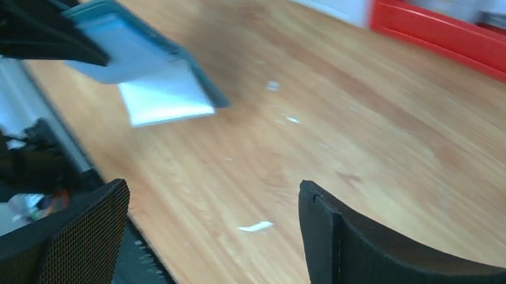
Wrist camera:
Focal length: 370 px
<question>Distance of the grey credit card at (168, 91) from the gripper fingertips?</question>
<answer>19.7 cm</answer>
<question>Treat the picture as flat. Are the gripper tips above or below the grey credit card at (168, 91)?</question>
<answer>below</answer>
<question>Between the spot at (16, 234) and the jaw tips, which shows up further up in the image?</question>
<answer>the jaw tips</answer>
